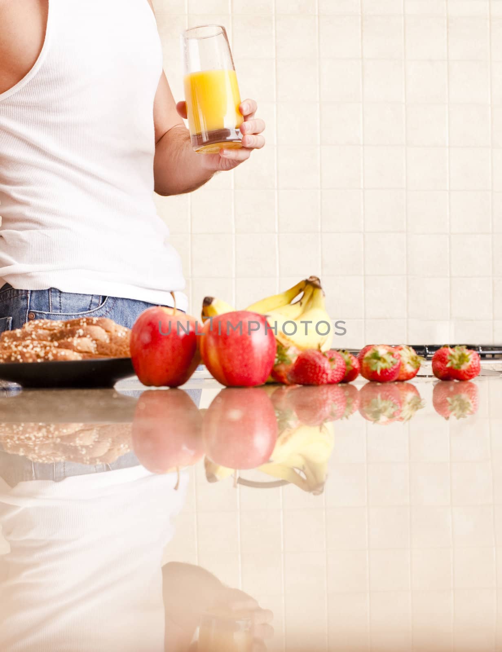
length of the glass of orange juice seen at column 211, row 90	151mm
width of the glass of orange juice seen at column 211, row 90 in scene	63mm
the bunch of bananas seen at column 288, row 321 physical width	149mm
